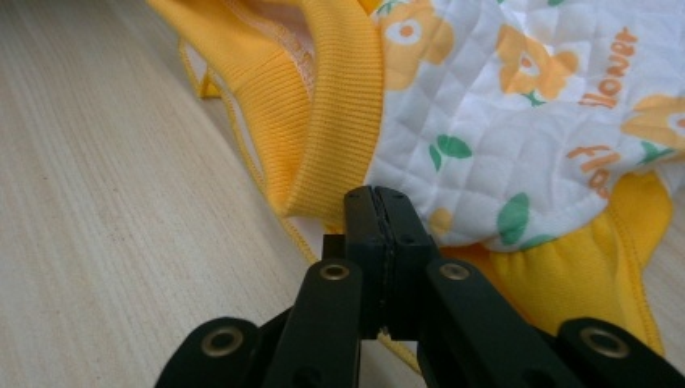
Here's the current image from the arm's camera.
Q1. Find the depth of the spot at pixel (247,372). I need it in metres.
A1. 0.051 m

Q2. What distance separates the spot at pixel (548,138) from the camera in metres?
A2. 0.090 m

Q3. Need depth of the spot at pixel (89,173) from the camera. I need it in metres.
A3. 0.130 m

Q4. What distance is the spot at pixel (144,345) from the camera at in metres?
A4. 0.108 m

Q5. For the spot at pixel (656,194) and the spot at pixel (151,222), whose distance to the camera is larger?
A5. the spot at pixel (151,222)

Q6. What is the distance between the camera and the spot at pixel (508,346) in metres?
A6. 0.051 m

